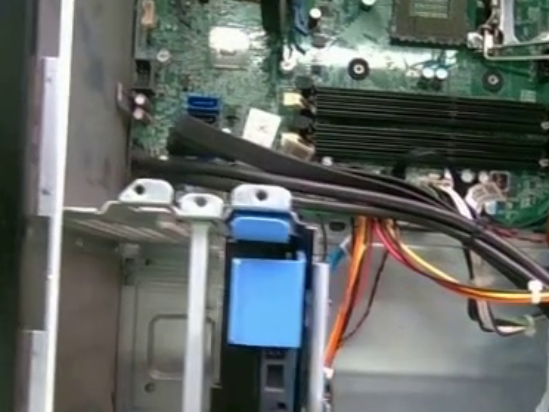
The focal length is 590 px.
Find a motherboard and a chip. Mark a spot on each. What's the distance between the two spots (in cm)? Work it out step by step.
Motherboard: pixel (328, 47), depth ≈ 31.8 cm
Chip: pixel (430, 12), depth ≈ 32.1 cm
Difference in the image plane ≈ 6.0 cm
Depth difference = 32.1 - 31.8 = 0.3 cm
Distance = sqrt(difference in the image plane^2 + depth difference^2) = sqrt(6.0^2 + 0.3^2) = 6.0 cm
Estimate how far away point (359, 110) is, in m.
0.313
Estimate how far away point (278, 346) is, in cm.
17.7
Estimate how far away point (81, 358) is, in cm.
26.0
